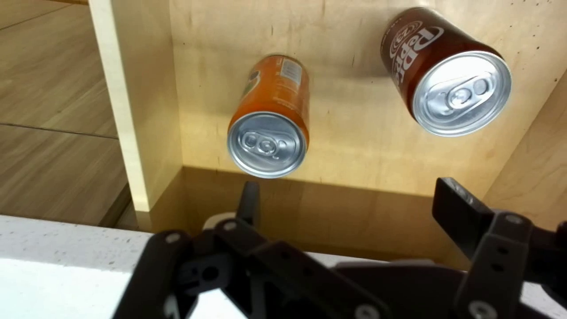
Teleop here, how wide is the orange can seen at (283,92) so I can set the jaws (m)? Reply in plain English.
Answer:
The physical width of the orange can seen at (283,92) comes out to 0.051 m.
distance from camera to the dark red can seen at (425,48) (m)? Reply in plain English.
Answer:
The picture puts the dark red can seen at (425,48) at a depth of 0.195 m.
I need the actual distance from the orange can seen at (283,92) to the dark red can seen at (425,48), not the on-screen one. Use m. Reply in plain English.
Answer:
The Euclidean distance from the orange can seen at (283,92) to the dark red can seen at (425,48) measures 0.092 m.
